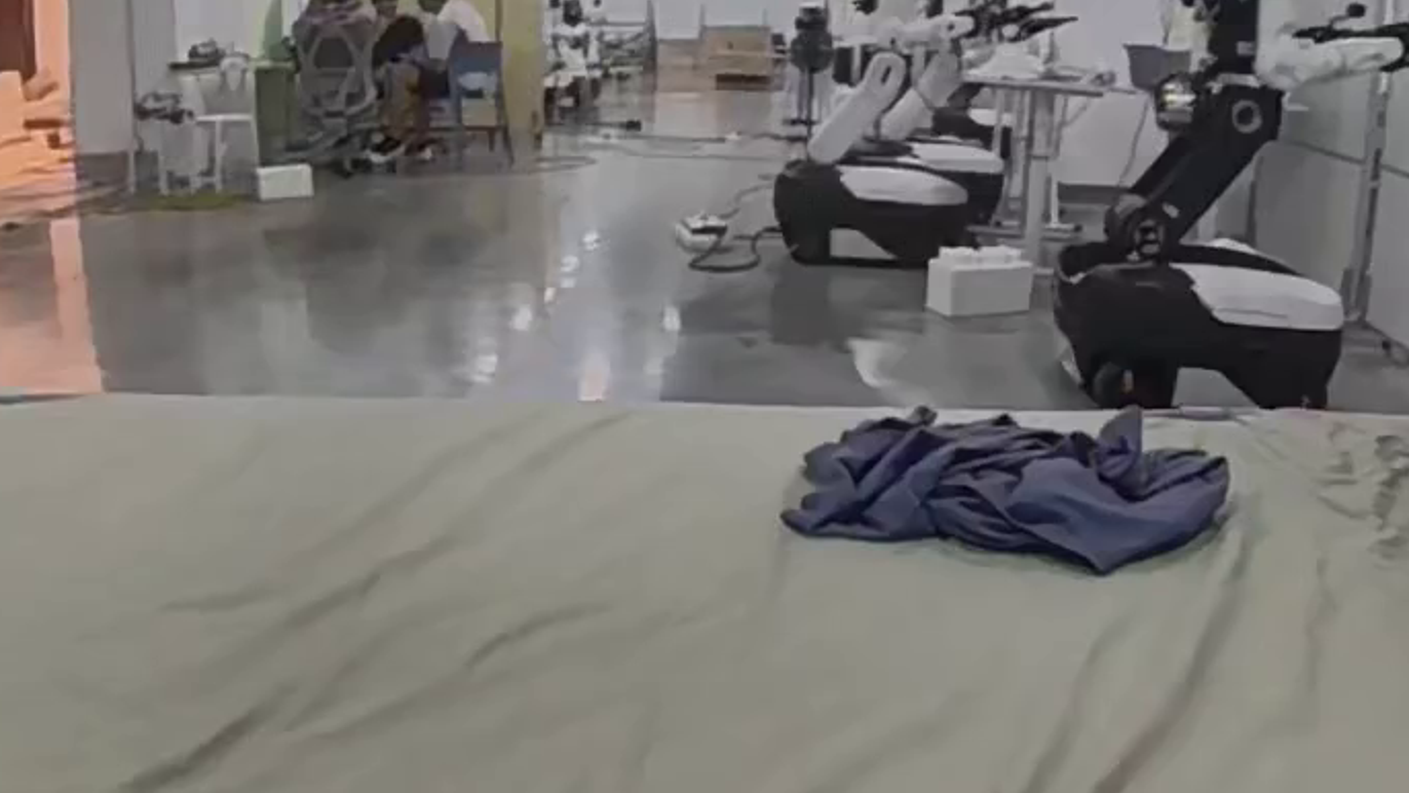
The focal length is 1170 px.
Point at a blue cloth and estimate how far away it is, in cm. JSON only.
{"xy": [1108, 502], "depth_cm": 89.4}
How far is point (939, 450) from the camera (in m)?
0.96
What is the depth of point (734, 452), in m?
1.07
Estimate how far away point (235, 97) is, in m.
6.48
